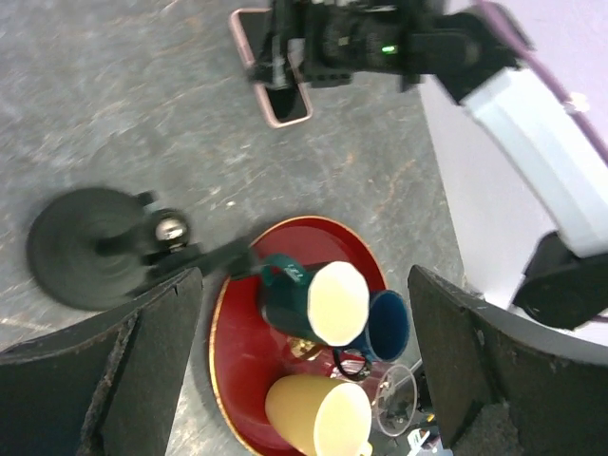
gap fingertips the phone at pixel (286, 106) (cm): 39.7
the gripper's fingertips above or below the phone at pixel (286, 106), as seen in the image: below
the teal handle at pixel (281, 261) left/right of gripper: left
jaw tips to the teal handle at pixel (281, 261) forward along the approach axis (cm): 12.1
